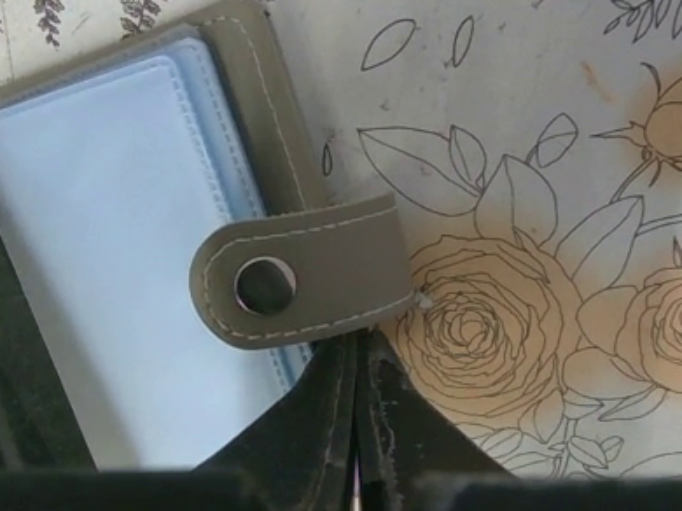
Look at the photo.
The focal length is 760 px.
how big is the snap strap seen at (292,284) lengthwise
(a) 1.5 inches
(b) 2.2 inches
(a)
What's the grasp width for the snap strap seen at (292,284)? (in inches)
0.9 inches
